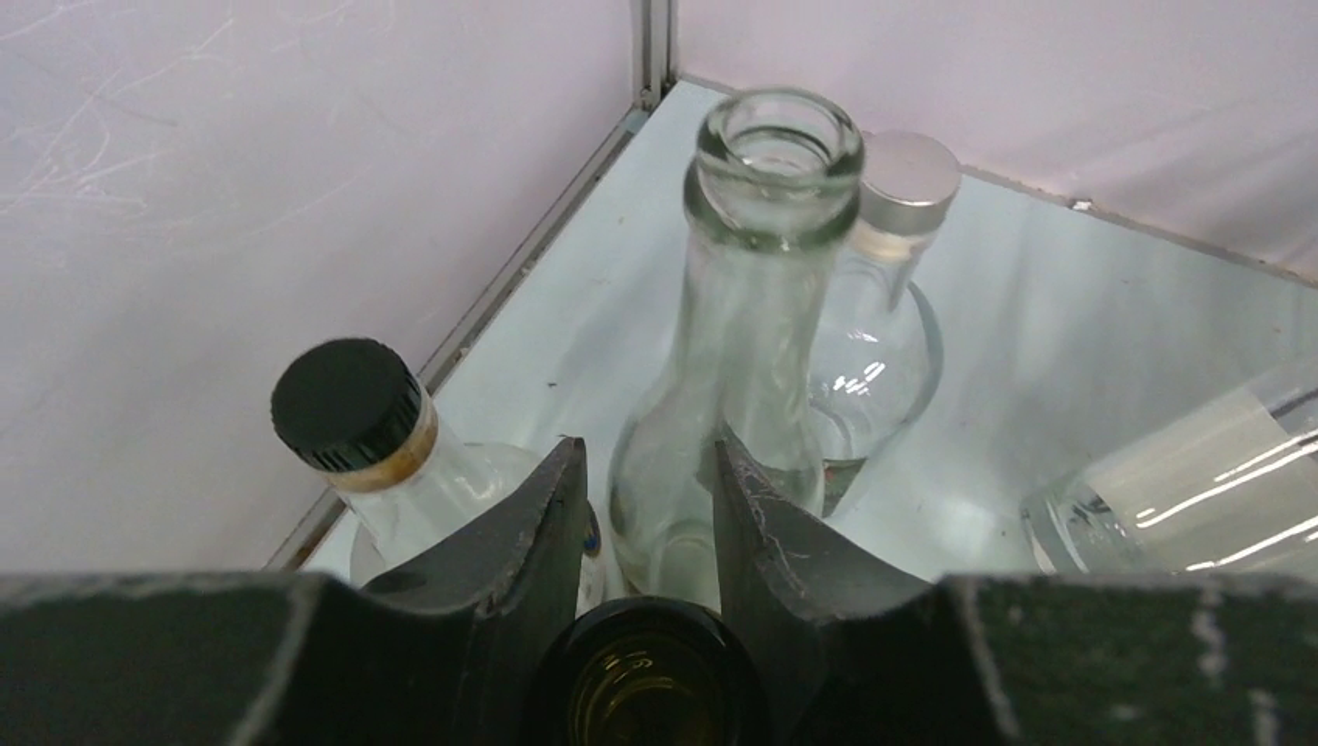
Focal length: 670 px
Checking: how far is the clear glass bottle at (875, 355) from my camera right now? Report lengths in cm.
27.2 centimeters
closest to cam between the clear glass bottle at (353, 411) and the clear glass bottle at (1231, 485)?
the clear glass bottle at (353, 411)
